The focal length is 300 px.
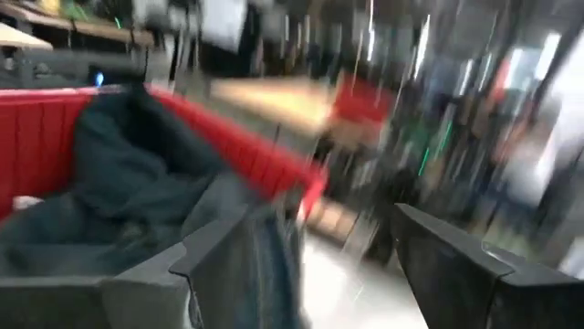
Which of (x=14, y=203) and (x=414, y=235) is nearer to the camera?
(x=414, y=235)

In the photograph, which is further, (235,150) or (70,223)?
(235,150)

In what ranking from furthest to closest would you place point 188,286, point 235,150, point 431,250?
point 235,150 → point 431,250 → point 188,286

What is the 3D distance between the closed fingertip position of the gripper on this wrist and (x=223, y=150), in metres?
0.53

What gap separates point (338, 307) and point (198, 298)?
547mm

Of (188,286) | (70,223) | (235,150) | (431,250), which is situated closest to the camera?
(188,286)

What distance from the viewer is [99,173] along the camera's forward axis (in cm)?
47.3

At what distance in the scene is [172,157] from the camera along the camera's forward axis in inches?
22.43

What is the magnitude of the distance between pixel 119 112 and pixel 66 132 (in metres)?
0.09

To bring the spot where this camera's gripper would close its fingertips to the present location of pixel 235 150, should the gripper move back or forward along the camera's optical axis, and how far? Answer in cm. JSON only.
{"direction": "forward", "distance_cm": 49.7}

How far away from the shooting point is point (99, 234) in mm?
435

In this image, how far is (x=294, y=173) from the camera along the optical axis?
575 millimetres

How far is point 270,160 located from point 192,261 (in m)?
0.53

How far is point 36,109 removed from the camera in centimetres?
43.1

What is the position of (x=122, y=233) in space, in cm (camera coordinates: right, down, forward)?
(-25.5, 9.8, 43.5)

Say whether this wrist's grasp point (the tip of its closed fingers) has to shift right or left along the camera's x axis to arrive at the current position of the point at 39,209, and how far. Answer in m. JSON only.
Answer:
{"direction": "left", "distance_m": 0.378}

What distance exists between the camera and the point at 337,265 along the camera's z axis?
0.66 m

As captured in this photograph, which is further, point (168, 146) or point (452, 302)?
point (168, 146)

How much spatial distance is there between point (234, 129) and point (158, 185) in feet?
0.62

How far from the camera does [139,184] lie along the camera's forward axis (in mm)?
486

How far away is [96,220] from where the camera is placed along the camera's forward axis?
44.9 cm

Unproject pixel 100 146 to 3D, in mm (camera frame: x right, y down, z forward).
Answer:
(-321, -34, 485)

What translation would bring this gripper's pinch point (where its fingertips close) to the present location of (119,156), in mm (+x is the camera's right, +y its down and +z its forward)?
(-302, -37, 381)

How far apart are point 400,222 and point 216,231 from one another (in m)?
0.06

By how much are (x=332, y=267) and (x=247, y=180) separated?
0.27 m

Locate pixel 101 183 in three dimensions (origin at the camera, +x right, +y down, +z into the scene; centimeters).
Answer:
(-30.9, 2.5, 47.0)

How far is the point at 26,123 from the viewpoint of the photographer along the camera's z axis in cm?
42.7
